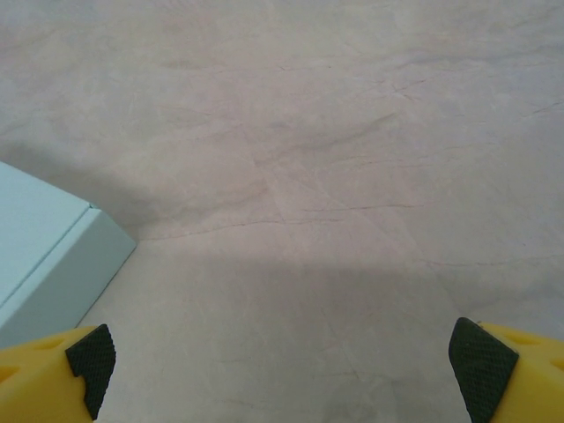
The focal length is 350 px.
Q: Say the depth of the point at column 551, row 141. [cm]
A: 19.4 cm
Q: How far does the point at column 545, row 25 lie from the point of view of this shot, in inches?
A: 9.7 in
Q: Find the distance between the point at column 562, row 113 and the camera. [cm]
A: 20.4 cm
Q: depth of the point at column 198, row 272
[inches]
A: 7.2 in
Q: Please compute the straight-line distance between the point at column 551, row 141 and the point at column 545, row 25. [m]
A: 0.113 m
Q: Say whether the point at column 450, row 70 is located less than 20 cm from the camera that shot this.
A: Nope
